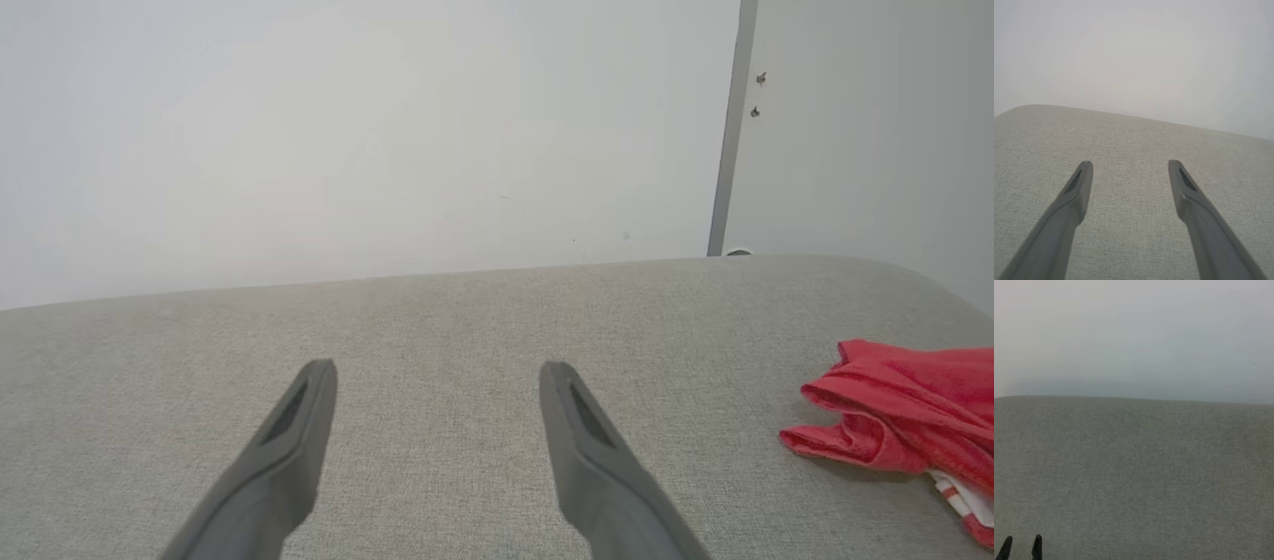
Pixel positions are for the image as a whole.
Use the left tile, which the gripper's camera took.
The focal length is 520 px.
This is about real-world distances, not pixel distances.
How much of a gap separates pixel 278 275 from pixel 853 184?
2.412 ft

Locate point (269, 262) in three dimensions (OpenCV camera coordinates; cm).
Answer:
(-30.6, -2.6, 66.6)

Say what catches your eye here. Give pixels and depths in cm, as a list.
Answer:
- garment (966, 412): 24.5 cm

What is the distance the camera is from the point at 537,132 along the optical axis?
62.1cm

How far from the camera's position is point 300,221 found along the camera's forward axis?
2.115ft

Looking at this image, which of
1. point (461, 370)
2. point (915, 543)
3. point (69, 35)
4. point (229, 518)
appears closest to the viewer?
point (229, 518)

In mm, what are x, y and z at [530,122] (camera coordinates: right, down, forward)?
(36, -180, 616)

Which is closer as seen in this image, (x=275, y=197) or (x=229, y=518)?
(x=229, y=518)

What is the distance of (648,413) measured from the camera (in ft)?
0.993

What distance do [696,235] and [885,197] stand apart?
0.235 m

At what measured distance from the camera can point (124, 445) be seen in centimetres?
29.8

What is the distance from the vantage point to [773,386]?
1.055 feet

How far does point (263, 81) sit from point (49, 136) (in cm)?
29.0

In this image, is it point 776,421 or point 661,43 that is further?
point 661,43

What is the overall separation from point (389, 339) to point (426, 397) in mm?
80

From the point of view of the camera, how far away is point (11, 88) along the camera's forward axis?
0.555 metres

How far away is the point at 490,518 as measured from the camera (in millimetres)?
244

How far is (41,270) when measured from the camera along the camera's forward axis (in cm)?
65.4
